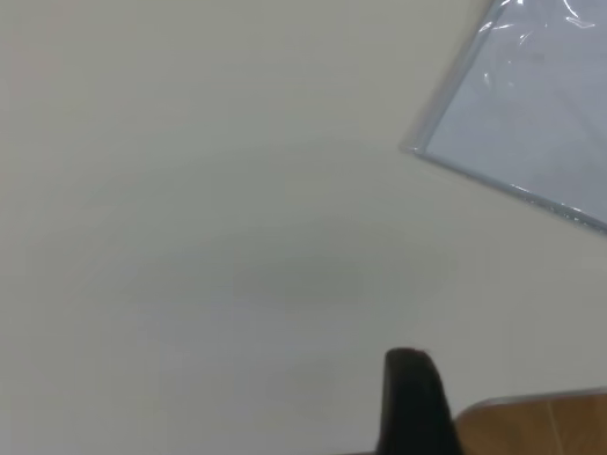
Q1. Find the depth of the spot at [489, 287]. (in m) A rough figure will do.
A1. It's roughly 0.50 meters from the lens.

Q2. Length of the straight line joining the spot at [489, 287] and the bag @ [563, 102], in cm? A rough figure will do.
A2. Somewhere around 17 centimeters.

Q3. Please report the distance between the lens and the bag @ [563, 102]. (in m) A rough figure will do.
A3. The camera is 0.55 meters from the bag @ [563, 102].

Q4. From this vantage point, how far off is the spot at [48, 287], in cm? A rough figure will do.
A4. The spot at [48, 287] sits about 50 centimeters away.

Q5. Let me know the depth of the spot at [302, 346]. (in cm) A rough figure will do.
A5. That's 48 centimeters.

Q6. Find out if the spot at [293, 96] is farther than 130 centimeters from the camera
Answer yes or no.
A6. no

